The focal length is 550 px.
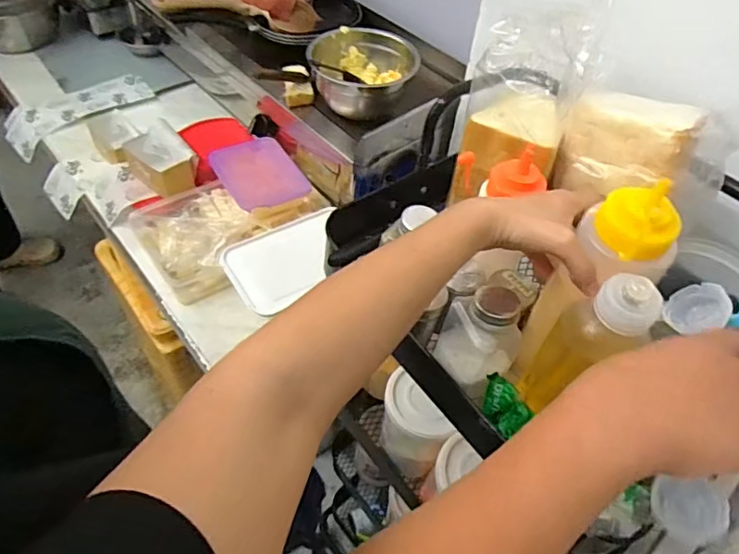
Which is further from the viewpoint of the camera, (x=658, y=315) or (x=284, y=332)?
(x=658, y=315)

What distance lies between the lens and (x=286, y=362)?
0.292 m

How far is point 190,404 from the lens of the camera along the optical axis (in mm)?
256

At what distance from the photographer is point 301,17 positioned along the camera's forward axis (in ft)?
3.312

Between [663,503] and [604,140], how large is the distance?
314 mm

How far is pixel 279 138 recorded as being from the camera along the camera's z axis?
3.146 feet

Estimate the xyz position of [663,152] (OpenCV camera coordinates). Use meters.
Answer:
(0.254, -0.108, 0.464)

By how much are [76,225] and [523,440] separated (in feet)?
5.481

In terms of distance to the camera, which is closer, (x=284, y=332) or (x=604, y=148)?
(x=284, y=332)

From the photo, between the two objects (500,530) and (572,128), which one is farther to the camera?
(572,128)

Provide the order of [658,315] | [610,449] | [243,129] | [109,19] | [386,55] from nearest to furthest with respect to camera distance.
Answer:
1. [610,449]
2. [658,315]
3. [386,55]
4. [243,129]
5. [109,19]

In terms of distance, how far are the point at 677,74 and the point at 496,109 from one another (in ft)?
0.955

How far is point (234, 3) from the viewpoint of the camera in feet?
3.101

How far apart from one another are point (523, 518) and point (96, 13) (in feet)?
4.349

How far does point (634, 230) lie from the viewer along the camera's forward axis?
39.5cm

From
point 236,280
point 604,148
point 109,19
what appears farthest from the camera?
point 109,19

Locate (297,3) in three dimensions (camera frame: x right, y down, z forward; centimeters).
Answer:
(-13.4, -51.0, 100.4)

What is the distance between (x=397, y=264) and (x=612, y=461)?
0.165 meters

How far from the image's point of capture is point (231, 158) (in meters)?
0.894

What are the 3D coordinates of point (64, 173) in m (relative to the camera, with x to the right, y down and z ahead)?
(-0.541, -0.185, 0.978)

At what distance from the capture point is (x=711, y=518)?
31.4 centimetres

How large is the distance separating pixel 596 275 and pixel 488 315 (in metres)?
0.097

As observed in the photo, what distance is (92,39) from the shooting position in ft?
3.901
